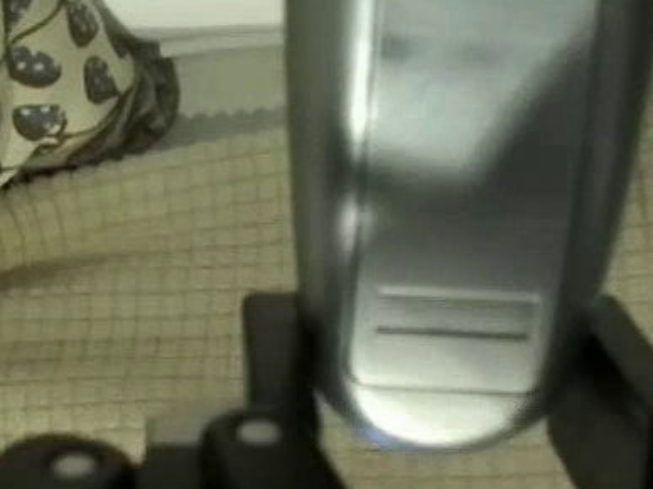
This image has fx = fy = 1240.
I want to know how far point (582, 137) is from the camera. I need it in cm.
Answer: approximately 13.3 cm
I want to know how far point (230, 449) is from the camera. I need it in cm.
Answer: approximately 12.3 cm
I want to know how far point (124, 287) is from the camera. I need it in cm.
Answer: approximately 32.6 cm
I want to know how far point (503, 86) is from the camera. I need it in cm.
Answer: approximately 13.0 cm
